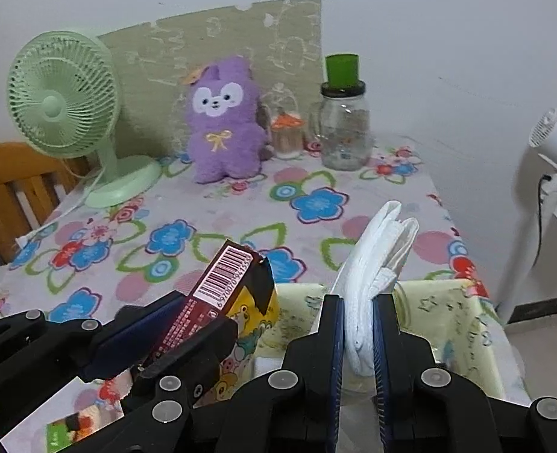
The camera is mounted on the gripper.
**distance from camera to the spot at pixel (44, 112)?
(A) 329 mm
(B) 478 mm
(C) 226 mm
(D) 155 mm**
(B) 478 mm

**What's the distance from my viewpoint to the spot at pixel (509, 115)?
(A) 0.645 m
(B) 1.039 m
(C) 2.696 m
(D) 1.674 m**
(A) 0.645 m

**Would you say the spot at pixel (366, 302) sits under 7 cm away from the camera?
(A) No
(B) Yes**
(A) No

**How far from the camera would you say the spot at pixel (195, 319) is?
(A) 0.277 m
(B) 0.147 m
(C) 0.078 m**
(B) 0.147 m

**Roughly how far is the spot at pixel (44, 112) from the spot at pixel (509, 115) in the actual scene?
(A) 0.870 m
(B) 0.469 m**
(A) 0.870 m

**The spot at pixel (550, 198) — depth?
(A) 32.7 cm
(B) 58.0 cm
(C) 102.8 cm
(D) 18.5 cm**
(B) 58.0 cm

